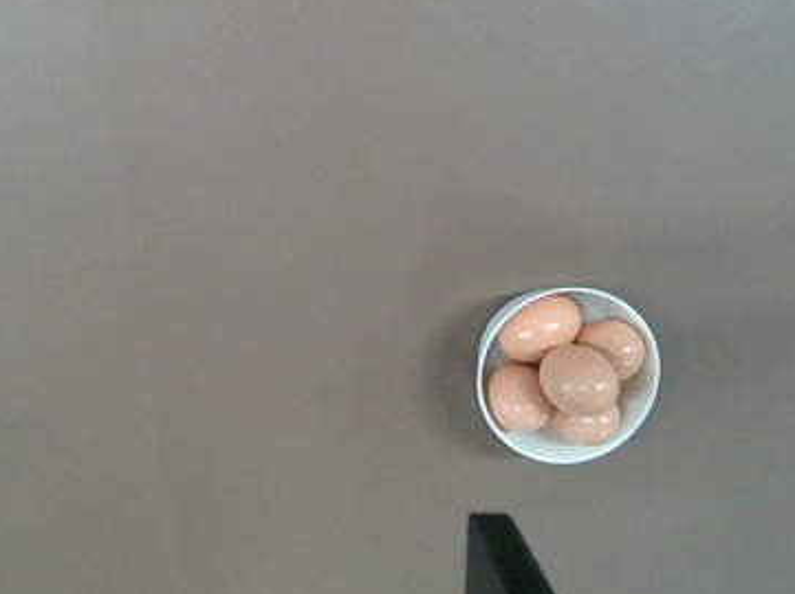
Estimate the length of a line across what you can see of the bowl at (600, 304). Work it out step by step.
Real span ≈ 11.9 cm
Opposite edges: (476, 375), (659, 375)
Span in pixels = 659 - 476 = 183 px
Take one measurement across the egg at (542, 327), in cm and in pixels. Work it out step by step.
Real span ≈ 5.6 cm
Opposite edges: (504, 351), (577, 306)
Span in pixels = √((577 - 504)² + (351 - 306)²) = 86 px
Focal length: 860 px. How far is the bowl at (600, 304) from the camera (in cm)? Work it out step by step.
Distance from the camera = focal length · real span / span in pixels = 860 · 11.9 / 183 = 55.9 cm
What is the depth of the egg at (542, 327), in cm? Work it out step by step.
Distance from the camera = focal length · real span / span in pixels = 860 · 5.6 / 86 = 56.0 cm
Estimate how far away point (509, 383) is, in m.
0.550
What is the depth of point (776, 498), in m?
0.609
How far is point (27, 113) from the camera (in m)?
0.561
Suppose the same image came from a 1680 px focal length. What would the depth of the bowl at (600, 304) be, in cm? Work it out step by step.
Distance from the camera = focal length · real span / span in pixels = 1680 · 11.9 / 183 = 109.2 cm
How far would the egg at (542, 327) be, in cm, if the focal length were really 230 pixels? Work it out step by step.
Distance from the camera = focal length · real span / span in pixels = 230 · 5.6 / 86 = 15.0 cm
